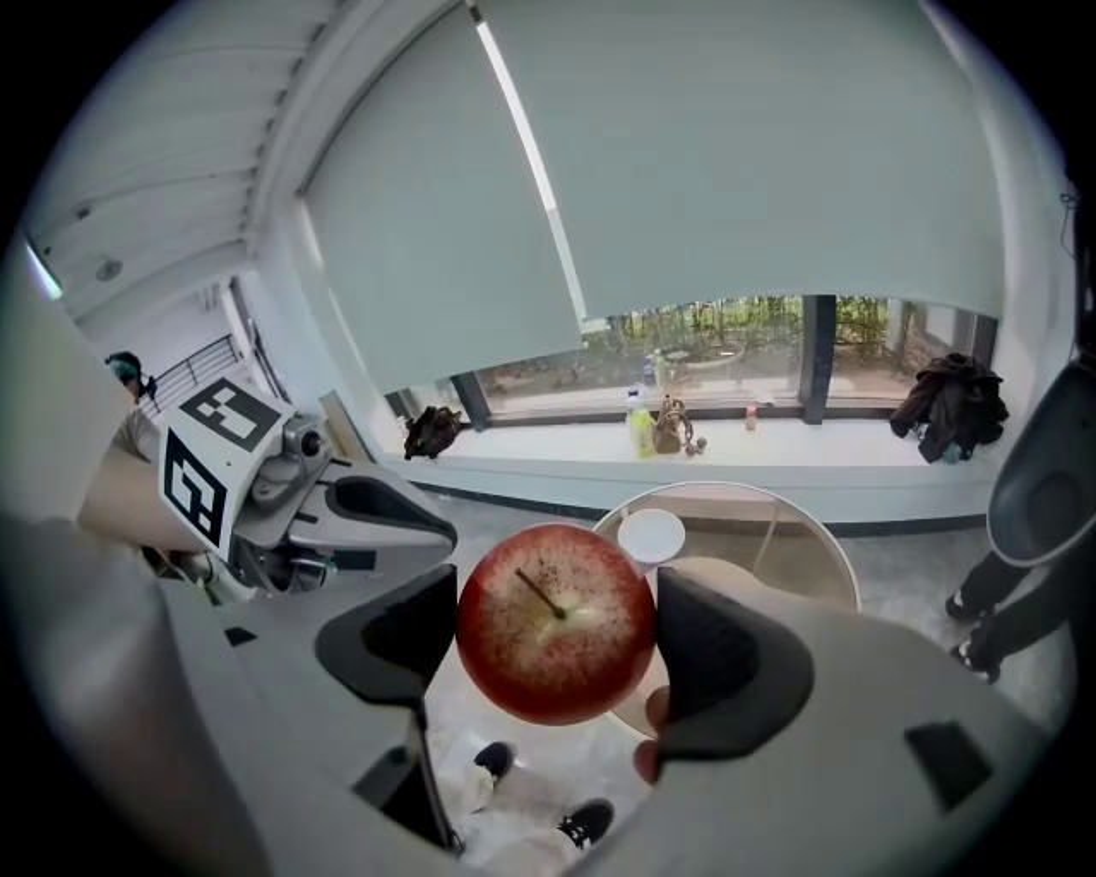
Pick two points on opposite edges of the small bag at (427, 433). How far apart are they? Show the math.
Real size ≈ 31.6 cm
Endpoints: (408, 433), (458, 433)
Size in the image = 458 − 408 = 50 px
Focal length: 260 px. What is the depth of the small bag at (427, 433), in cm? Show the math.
Depth = focal length × real size ÷ size in the image = 260 × 31.6 ÷ 50 = 164.3 cm
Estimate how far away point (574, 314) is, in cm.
91.7
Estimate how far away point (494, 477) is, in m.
1.392
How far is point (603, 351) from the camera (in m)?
1.162
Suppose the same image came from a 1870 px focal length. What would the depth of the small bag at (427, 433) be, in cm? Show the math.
Depth = focal length × real size ÷ size in the image = 1870 × 31.6 ÷ 50 = 1181.8 cm
